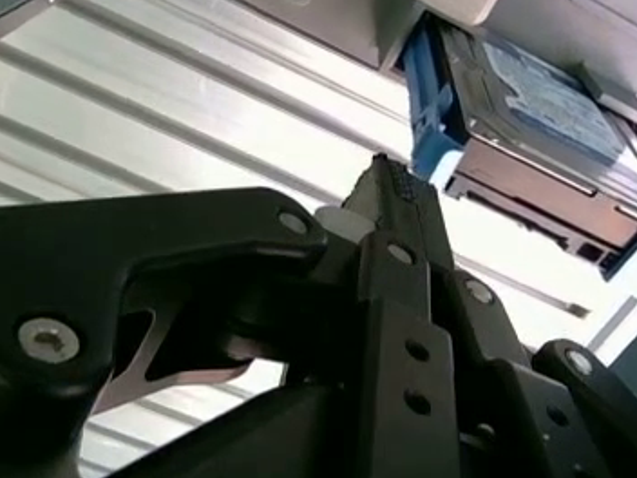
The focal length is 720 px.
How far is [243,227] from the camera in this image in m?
0.11

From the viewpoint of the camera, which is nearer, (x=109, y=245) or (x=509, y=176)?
(x=109, y=245)

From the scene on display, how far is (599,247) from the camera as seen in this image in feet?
0.75

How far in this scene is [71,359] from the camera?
2.90 inches

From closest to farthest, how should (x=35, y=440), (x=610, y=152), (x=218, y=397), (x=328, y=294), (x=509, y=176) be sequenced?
(x=35, y=440) → (x=328, y=294) → (x=509, y=176) → (x=610, y=152) → (x=218, y=397)

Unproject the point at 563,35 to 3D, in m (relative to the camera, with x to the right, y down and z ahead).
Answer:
(0.116, -0.096, 0.334)

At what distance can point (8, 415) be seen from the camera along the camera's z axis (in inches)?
2.77

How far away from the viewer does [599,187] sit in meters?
0.22

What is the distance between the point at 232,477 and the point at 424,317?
44 mm

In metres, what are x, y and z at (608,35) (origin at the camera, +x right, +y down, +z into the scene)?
(0.137, -0.096, 0.333)

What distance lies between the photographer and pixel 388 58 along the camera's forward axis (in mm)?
310

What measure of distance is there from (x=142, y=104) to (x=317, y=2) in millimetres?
107

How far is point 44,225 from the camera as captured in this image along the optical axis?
90mm

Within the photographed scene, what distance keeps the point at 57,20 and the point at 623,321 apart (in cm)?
36.0

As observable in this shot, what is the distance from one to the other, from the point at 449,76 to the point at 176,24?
16.2 centimetres

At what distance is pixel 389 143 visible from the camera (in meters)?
0.38

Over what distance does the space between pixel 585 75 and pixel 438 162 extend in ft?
0.56

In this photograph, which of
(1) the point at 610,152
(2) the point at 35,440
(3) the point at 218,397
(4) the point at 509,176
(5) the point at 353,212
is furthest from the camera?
(3) the point at 218,397

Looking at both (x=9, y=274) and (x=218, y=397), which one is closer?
(x=9, y=274)

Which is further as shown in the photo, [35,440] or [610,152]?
[610,152]

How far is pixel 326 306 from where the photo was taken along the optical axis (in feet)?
0.37

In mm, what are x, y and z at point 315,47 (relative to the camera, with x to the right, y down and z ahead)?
(-1, -94, 356)
